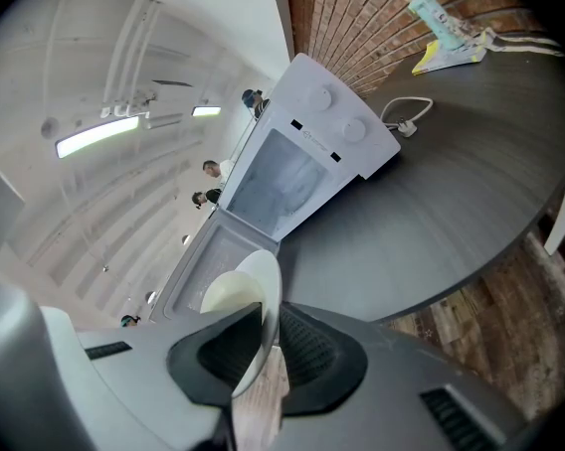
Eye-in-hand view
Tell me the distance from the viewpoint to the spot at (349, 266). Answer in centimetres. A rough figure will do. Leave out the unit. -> 24
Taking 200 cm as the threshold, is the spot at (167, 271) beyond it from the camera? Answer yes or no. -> Yes.
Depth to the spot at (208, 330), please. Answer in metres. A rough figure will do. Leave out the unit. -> 0.06
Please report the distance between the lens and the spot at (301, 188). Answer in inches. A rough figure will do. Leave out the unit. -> 20
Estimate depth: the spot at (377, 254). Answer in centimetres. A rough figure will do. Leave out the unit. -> 20
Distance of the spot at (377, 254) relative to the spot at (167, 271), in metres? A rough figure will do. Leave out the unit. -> 6.22
